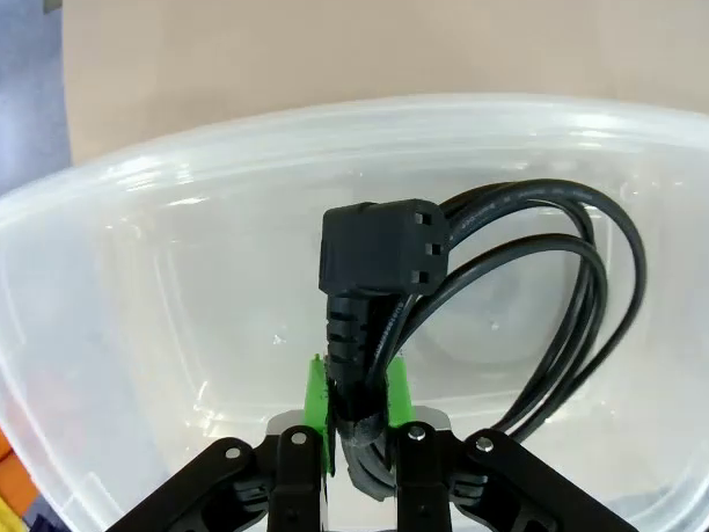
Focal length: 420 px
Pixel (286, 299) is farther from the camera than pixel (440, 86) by 4 cm.
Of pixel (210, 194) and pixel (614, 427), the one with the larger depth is pixel (614, 427).
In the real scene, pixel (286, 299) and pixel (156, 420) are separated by 12 cm, point to point.
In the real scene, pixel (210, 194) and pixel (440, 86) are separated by 12 cm, point to point.
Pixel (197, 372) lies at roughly 24 cm from the camera.
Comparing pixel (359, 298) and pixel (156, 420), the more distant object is pixel (156, 420).
